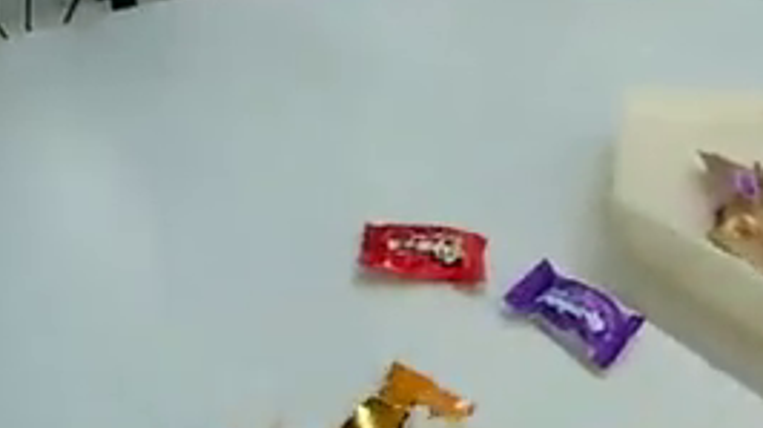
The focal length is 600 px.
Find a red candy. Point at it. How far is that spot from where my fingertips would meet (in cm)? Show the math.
Where the fingertips would meet: at (382, 419), depth ≈ 12.8 cm
Red candy: at (394, 248), depth ≈ 21.1 cm
Forward = object depth − fingertip depth = 21.1 − 12.8 = 8.3 cm
Right of the fingertips ≈ 1.1 cm
Down from the fingertips ≈ -2.9 cm
Straight-line distance = √(forward² + right² + down²) = √(8.3² + 1.1² + (-2.9)²) = 8.9 cm
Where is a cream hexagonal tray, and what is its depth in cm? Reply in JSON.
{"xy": [675, 271], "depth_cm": 18.7}
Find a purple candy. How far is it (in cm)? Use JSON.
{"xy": [592, 320], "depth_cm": 17.3}
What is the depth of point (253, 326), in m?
0.191
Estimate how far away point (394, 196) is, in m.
0.258
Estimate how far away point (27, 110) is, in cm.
34.7
